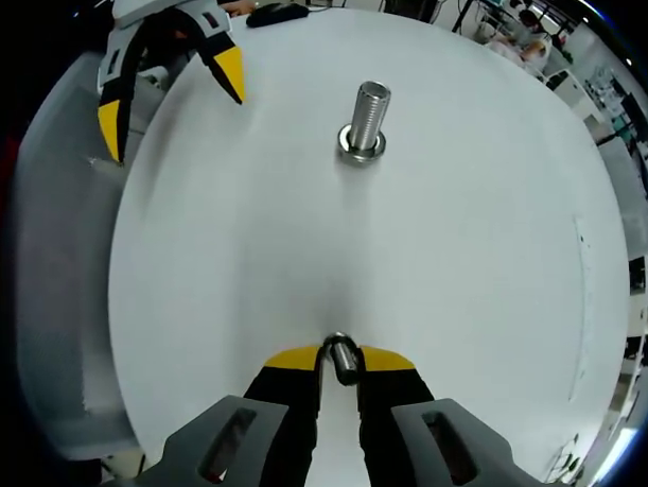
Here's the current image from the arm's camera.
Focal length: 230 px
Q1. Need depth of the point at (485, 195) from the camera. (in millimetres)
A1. 163

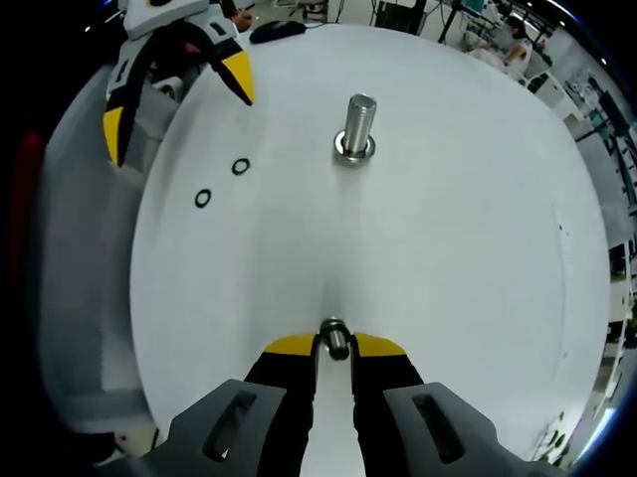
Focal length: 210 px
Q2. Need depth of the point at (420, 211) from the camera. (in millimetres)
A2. 169

